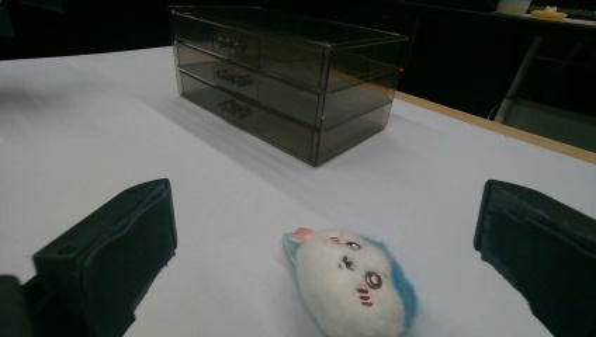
- Which has the larger depth value, the plush toy seen at (352, 285) or pixel (449, 240)?
- Seen from the camera, of the plush toy seen at (352, 285) and pixel (449, 240) the further one is pixel (449, 240).
- How far is pixel (146, 108) from me, looking through this camera?
- Pixel (146, 108) appears at a camera distance of 14.1 inches.
- Estimate the distance from the camera to pixel (287, 302).
- In this image, the depth of pixel (287, 302) is roughly 6.4 inches.
- As seen in the photo, which lies farther from the camera: pixel (539, 145) or pixel (512, 266)?
- As for pixel (539, 145) and pixel (512, 266), the farther away is pixel (539, 145).
- What depth would a depth sensor at the camera report for pixel (390, 47)?
- The range from the camera to pixel (390, 47) is 11.3 inches.
- Quick one: depth of pixel (253, 309)?
- Pixel (253, 309) lies at roughly 6.2 inches from the camera.
- How far does the plush toy seen at (352, 285) sit from pixel (449, 240)?
- The direct distance between pixel (449, 240) and the plush toy seen at (352, 285) works out to 4.4 inches.
